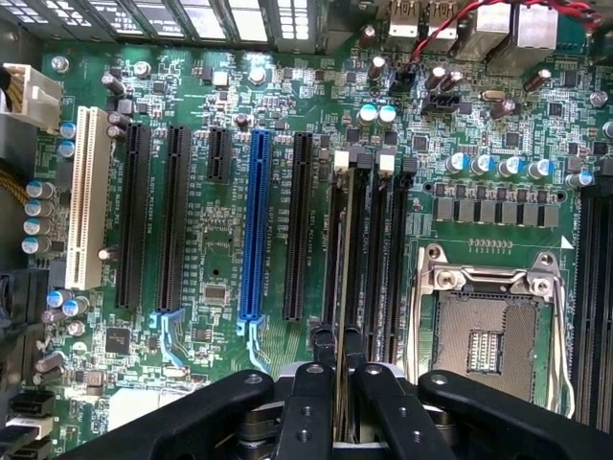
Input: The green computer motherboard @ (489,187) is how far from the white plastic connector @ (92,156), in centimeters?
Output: About 19.1 cm
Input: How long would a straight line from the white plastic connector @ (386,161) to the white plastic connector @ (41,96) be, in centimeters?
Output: About 16.1 cm
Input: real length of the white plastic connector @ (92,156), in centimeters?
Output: About 8.5 cm
